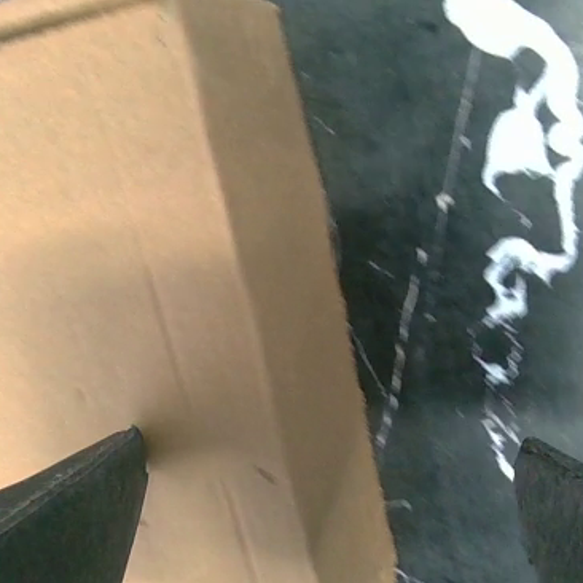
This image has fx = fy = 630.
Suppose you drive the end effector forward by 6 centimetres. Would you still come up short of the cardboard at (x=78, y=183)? No.
